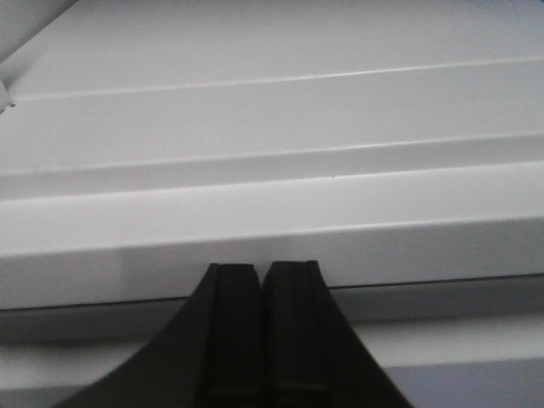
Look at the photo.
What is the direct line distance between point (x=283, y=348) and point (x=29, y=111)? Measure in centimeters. 17.9 cm
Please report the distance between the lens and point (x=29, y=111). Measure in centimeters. 20.0 cm
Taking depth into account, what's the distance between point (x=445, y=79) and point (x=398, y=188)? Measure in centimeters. 7.9 cm
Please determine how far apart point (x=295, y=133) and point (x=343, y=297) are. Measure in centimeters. 6.7 cm
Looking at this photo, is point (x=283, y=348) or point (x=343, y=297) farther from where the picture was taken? point (x=343, y=297)
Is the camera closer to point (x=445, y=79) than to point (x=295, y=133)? no
